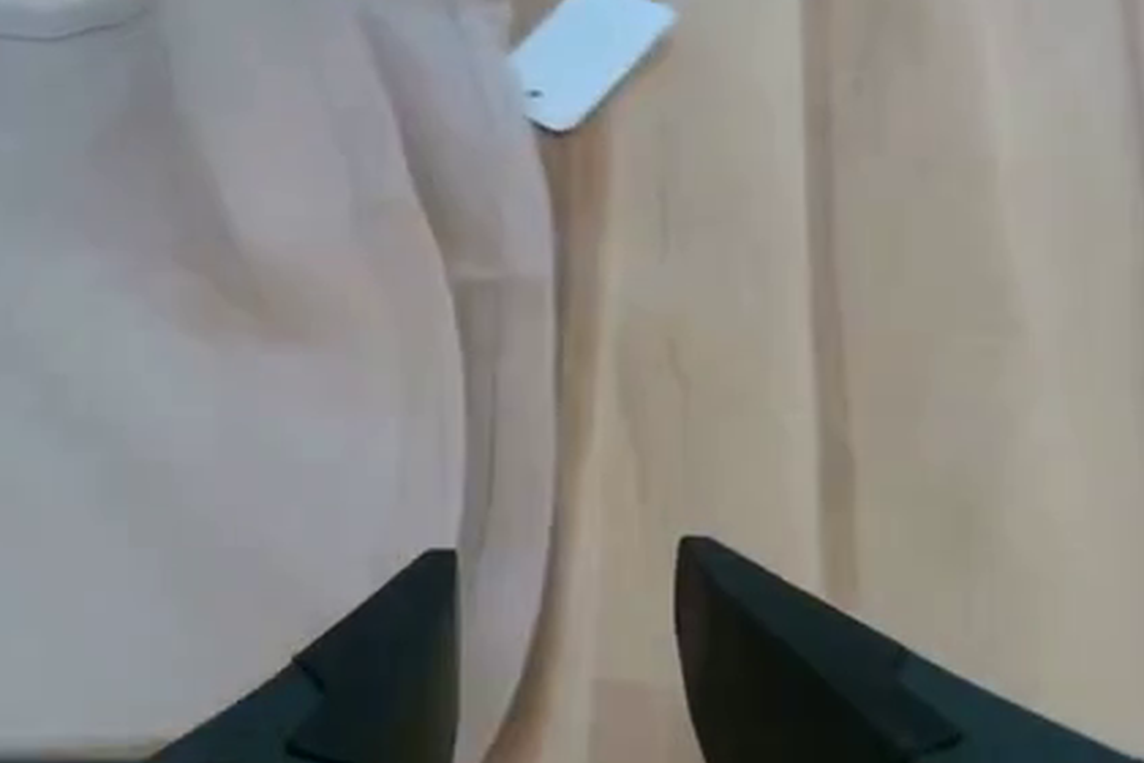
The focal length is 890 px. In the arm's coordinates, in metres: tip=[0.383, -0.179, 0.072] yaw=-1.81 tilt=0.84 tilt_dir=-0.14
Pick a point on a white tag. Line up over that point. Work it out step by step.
White tag: pixel (589, 44)
Where the gripper would land: (579, 706)
Offset right in the picture ≈ 0.014 m
Offset up in the picture ≈ 0.180 m
Picture right, in the arm's axes = (cos(yaw), sin(yaw)) = (cos(-1.81), sin(-1.81)) = (-0.237, -0.972)
Picture up, in the arm's axes = (-sin(yaw), cos(yaw)) = (0.972, -0.237)
Move = offset right × picture right + offset up × picture up = 0.014 × (-0.237, -0.972) + 0.180 × (0.972, -0.237) = (0.172, -0.056) m
New position = tip + move = (0.383, -0.179) + (0.172, -0.056) = (0.555, -0.235) m
Length of the move = √(0.172² + (-0.056)²) = 0.181 m
Lined up before the move (within 0.02 m)? 0.181 ≥ 0.02, so no
